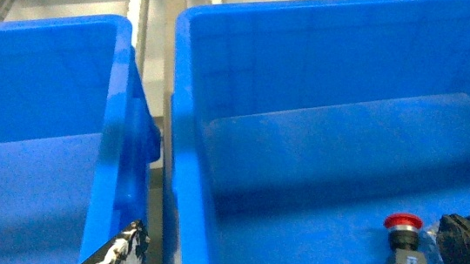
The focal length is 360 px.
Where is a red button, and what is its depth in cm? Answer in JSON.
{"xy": [404, 221], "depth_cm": 35.7}
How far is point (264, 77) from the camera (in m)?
0.433
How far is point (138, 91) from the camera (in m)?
0.349
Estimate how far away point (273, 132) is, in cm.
46.7
